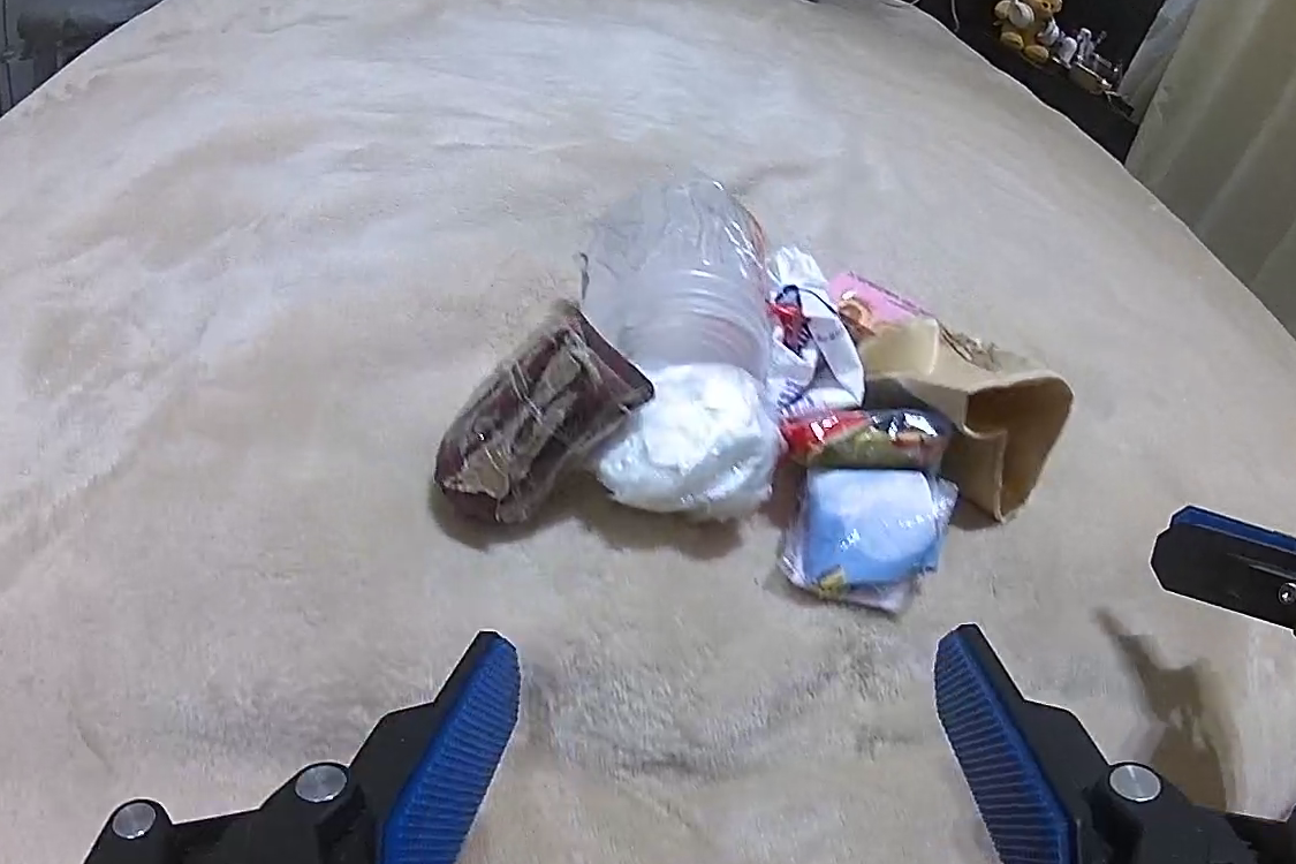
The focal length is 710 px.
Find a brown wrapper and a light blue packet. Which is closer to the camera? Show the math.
Brown wrapper: at (533, 433), depth: about 18.0 cm
Light blue packet: at (868, 531), depth: about 22.2 cm
Compare the depths: 18.0 < 22.2
Closer: brown wrapper
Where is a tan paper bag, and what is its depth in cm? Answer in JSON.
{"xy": [971, 399], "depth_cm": 23.0}
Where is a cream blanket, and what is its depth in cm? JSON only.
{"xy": [268, 214], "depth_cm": 25.1}
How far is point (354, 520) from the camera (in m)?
0.173
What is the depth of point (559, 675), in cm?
17.6
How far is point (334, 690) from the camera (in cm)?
14.7
